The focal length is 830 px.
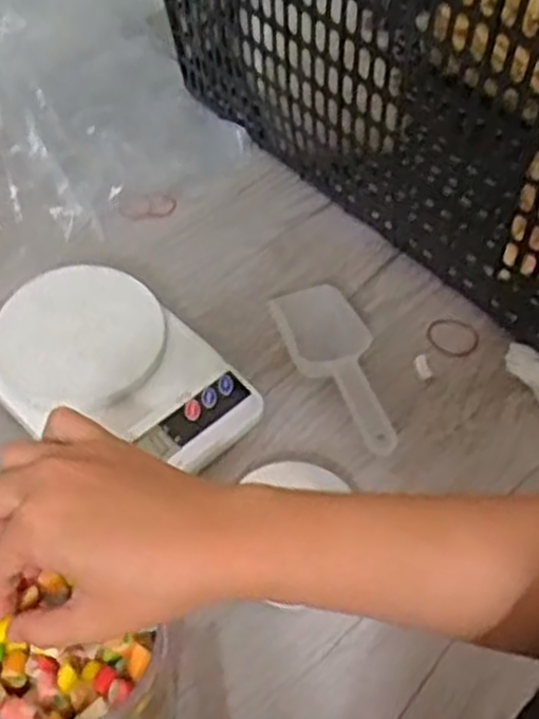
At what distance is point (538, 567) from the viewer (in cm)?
32.0

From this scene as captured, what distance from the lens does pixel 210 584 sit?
1.013ft

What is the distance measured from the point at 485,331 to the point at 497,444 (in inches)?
3.78

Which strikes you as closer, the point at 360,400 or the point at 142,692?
the point at 142,692

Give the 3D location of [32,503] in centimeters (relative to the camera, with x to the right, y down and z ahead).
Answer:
(-9.0, 5.5, 31.3)

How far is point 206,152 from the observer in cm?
69.8

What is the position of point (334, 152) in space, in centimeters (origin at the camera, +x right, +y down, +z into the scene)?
(4.7, -15.0, 61.0)

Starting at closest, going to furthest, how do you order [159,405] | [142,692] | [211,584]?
1. [211,584]
2. [142,692]
3. [159,405]

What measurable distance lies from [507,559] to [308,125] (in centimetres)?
39.7

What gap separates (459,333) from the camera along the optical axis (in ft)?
2.005

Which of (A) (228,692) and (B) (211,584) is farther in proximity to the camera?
(A) (228,692)

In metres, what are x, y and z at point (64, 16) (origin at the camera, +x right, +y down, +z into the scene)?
(-0.173, -0.290, 0.699)

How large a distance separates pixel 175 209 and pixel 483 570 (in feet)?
1.414

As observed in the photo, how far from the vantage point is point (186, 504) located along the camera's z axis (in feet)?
1.037

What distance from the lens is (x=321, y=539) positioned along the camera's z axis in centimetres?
31.6

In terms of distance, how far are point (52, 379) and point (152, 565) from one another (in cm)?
25.0

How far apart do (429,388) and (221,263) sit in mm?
186

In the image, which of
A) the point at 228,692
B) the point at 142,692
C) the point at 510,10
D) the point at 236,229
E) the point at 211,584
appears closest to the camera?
the point at 211,584

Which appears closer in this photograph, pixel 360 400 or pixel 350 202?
pixel 360 400

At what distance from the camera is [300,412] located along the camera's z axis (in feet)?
1.822

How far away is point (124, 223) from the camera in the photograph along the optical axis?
0.649 metres

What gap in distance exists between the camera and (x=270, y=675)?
0.465 meters

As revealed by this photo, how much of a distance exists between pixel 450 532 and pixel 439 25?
278 mm
